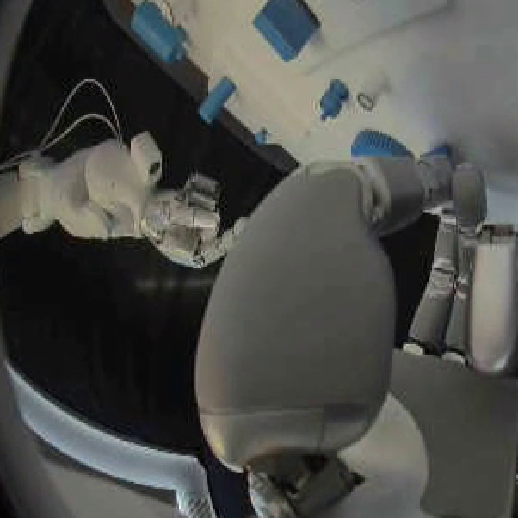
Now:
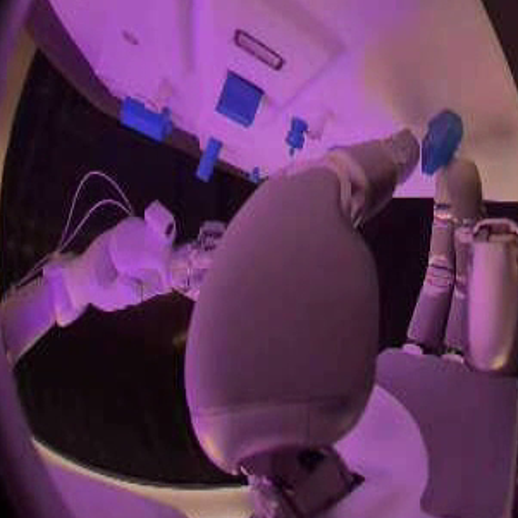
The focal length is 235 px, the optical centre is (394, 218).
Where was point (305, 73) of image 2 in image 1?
[394, 13]
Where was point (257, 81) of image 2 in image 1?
[317, 8]
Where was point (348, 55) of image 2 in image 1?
[452, 17]
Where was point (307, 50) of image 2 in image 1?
out of view
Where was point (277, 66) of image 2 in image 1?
out of view
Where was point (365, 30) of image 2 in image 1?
out of view
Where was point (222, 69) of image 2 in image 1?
out of view
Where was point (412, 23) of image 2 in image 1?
out of view
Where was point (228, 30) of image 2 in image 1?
out of view
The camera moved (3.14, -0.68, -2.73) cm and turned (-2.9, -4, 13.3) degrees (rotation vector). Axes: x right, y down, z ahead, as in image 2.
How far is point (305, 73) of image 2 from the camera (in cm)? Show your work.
In image 1: (394, 13)
Lens distortion: too large to triangulate
Depth by eye ≈ 9.4 cm
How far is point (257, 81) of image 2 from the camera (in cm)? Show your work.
In image 1: (317, 8)
Lens distortion: too large to triangulate
Depth by eye ≈ 10.4 cm
